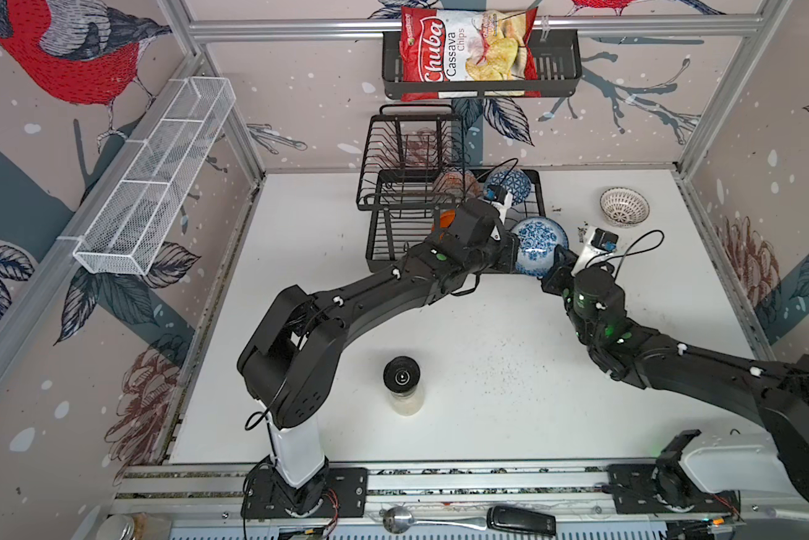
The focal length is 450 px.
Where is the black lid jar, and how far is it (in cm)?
(401, 374), 76.1 cm
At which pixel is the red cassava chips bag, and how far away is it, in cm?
(493, 65), 90.6 cm
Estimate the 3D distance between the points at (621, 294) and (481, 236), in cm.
21.6
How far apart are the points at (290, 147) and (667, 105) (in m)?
1.00
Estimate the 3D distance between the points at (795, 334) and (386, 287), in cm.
86.4
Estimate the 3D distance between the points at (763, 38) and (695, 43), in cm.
13.0
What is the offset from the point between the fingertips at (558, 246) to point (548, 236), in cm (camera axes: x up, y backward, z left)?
1.9, -1.4, 1.7
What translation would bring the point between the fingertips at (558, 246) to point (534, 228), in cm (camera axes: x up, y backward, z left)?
3.5, -1.3, 4.5
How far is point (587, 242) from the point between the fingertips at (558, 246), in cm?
10.9
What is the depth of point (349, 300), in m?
0.52
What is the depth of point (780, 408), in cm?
43.6
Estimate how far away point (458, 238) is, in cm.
68.4
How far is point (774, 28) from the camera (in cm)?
95.0
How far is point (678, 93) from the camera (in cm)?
111.6
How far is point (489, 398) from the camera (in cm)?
85.0
